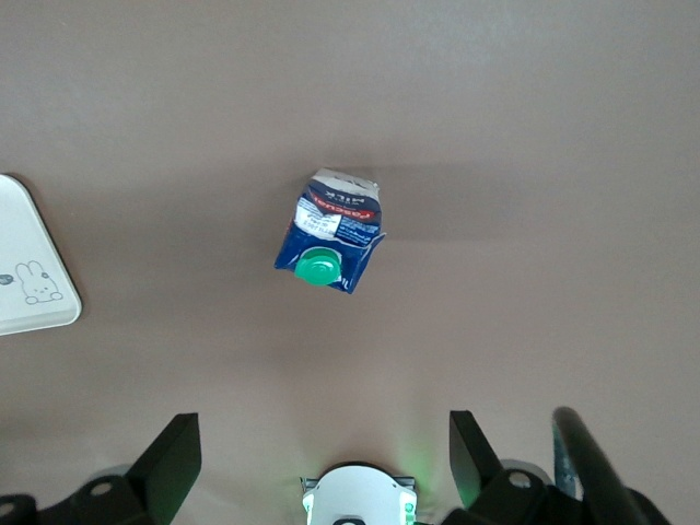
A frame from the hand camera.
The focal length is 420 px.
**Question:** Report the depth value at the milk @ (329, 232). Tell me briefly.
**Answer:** The z-distance from the camera to the milk @ (329, 232) is 322 mm.

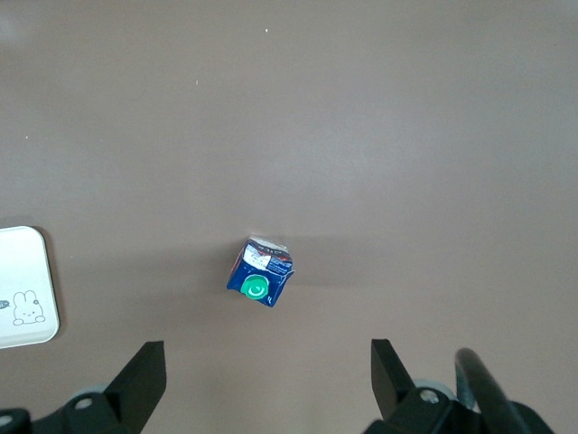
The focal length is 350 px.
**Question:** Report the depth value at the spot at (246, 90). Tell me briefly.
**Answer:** The z-distance from the camera to the spot at (246, 90) is 633 mm.

